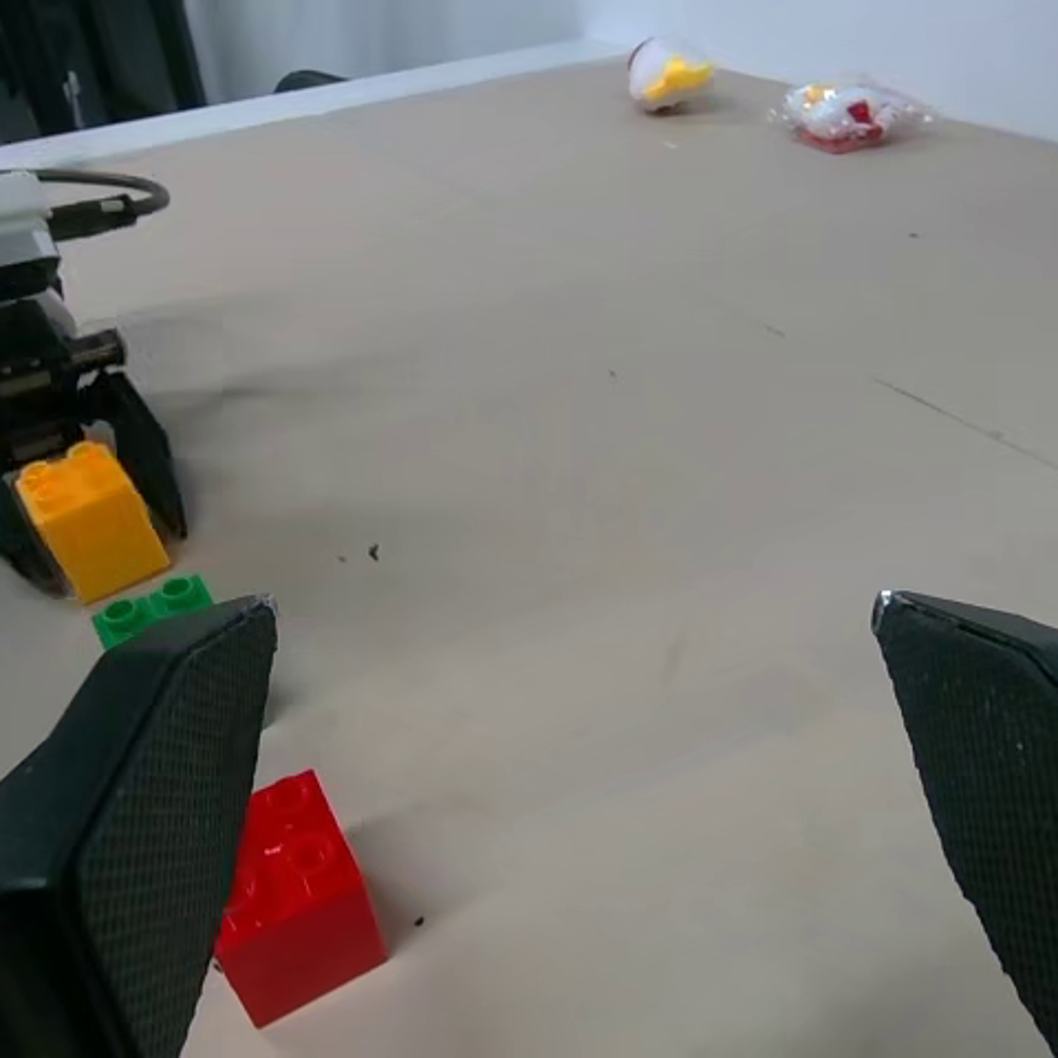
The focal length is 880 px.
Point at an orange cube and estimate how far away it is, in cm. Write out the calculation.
Pixel: (87, 508)
Edges: (44, 541), (140, 497)
Size in the image = √((140 - 44)² + (541 - 497)²) = 106 px
Physical size ≈ 3.1 cm
Distance = focal length · physical size / size in the image = 880 · 3.1 / 106 = 25.7 cm
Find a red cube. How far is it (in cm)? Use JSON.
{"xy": [300, 935], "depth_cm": 16.9}
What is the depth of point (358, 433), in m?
0.362
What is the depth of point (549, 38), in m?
1.037
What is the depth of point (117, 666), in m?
0.074
